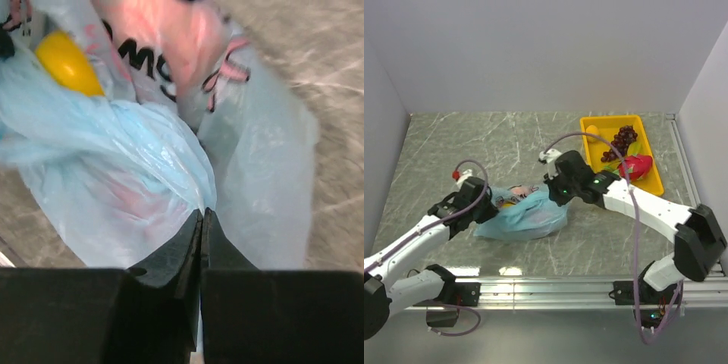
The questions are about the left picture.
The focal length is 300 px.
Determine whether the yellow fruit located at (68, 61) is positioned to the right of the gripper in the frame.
nope

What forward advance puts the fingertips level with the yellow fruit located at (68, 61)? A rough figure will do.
0.09 m

